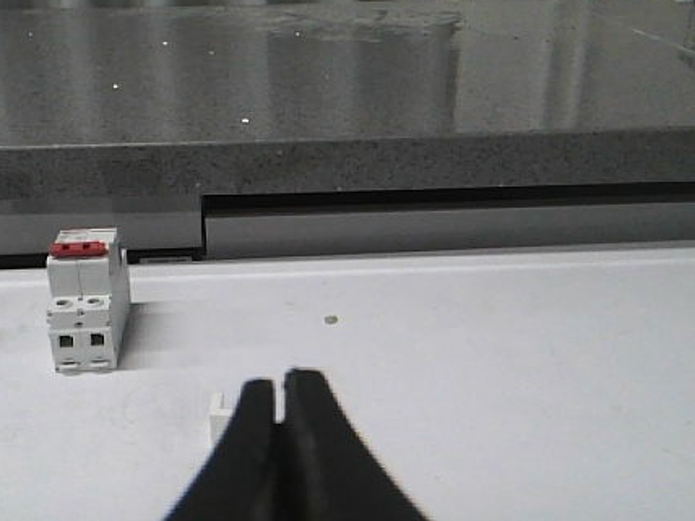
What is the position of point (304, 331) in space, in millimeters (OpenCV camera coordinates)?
(-27, 45, 507)

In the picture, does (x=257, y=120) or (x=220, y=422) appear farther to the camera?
(x=257, y=120)

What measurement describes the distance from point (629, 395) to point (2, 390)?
1.140 feet

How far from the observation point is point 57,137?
0.545m

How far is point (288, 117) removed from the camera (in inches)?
23.35

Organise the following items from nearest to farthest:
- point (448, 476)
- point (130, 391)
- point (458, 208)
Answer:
point (448, 476) < point (130, 391) < point (458, 208)

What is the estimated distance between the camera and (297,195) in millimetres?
602

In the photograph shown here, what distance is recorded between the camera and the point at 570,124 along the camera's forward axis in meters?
0.578

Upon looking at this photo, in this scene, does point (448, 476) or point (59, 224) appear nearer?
point (448, 476)

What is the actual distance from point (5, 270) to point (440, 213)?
328 mm

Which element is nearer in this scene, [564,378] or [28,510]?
[28,510]

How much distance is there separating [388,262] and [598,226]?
16.2 cm

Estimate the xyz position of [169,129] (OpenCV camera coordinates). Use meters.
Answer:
(-0.129, -0.095, 0.566)

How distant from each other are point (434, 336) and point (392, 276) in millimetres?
81

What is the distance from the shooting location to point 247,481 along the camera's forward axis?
3.32 inches

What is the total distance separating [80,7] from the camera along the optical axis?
3.336 ft

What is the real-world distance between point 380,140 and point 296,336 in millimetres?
149

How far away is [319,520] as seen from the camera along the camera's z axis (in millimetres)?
79

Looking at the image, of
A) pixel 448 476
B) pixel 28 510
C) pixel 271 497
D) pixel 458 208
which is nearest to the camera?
pixel 271 497

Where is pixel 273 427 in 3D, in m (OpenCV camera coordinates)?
(-0.009, 0.020, 0.097)

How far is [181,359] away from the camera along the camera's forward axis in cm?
47.6

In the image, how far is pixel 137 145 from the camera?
21.02 inches

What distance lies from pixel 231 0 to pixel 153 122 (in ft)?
1.656
